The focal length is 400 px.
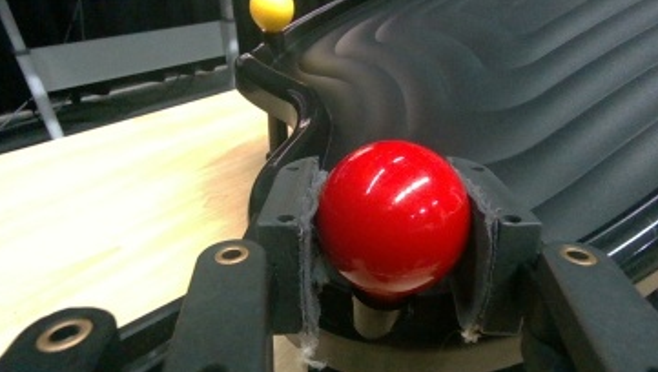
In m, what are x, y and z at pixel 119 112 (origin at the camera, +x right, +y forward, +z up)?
(-0.959, 1.840, 0.339)

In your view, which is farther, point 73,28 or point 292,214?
point 73,28

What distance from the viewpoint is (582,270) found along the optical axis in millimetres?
65

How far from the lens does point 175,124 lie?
42.6 cm

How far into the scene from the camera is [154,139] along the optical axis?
398 millimetres

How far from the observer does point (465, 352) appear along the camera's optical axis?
0.089 m

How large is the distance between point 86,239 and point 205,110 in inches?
8.55

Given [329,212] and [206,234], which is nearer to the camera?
[329,212]

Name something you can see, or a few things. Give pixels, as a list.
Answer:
- black tray (549, 77)

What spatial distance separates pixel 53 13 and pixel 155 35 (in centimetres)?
40.0

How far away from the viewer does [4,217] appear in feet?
0.979

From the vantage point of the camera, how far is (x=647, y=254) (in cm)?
10.5

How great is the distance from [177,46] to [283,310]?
1.799 metres

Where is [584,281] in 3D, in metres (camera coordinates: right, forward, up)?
(0.041, 0.062, -0.015)

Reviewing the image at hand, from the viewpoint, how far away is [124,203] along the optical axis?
31.3 centimetres

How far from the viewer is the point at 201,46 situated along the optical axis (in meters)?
1.726

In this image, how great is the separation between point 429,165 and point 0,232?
322 millimetres
